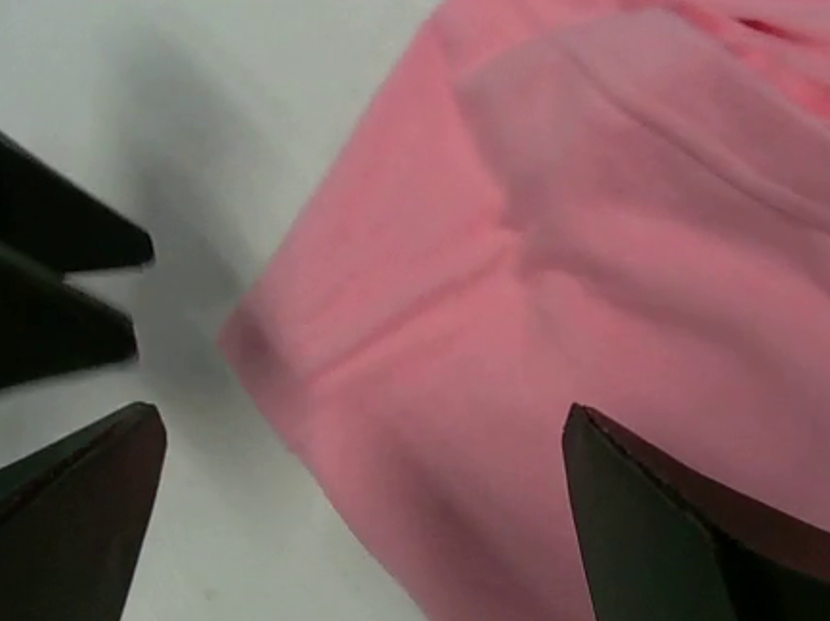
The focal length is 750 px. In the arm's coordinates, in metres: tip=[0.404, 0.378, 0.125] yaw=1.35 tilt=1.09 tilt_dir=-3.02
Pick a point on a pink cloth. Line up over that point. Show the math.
Pink cloth: at (672, 182)
Where the gripper would land: (559, 417)
Error right in the image ≈ 0.038 m
Error up in the image ≈ 0.070 m
Image right, in the arm's axes = (cos(yaw), sin(yaw)) = (cos(1.35), sin(1.35)) = (0.219, 0.976)
Image up, in the arm's axes = (-sin(yaw), cos(yaw)) = (-0.976, 0.219)
Move = error right × image right + error up × image up = 0.038 × (0.219, 0.976) + 0.070 × (-0.976, 0.219) = (-0.060, 0.052) m
New position = tip + move = (0.404, 0.378) + (-0.060, 0.052) = (0.344, 0.430) m
Length of the move = √((-0.060)² + 0.052²) = 0.079 m
Lined up to begin with (within 0.02 m)? 0.079 ≥ 0.02, so no
